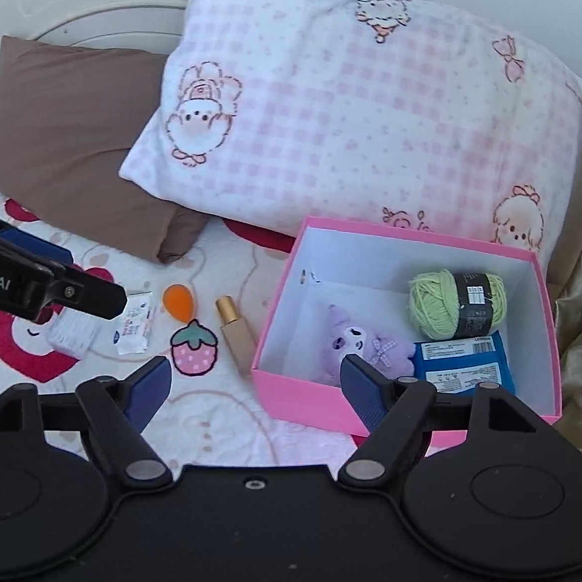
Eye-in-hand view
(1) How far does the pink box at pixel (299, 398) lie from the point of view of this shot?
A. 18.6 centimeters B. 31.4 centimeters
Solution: B
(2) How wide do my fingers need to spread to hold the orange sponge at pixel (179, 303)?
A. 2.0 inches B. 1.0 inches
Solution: A
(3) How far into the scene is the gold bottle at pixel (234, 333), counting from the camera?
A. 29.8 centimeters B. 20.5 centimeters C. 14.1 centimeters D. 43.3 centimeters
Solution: D
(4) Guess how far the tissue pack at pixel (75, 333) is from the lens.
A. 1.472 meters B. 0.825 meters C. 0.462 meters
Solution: C
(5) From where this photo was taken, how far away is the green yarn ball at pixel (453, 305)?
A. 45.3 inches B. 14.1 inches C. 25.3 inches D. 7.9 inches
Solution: B
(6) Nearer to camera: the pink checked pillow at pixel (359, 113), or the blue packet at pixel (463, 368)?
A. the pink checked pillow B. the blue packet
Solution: B
